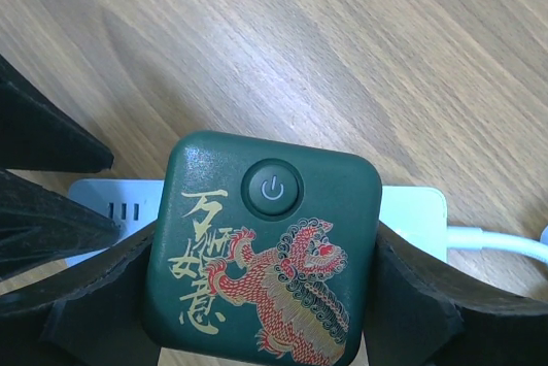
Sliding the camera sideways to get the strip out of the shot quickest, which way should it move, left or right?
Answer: Left.
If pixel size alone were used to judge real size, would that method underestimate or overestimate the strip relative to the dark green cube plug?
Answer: Underestimate.
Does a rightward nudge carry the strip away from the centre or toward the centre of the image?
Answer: Away from the centre.
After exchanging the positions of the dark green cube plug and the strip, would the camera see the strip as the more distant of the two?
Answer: No.
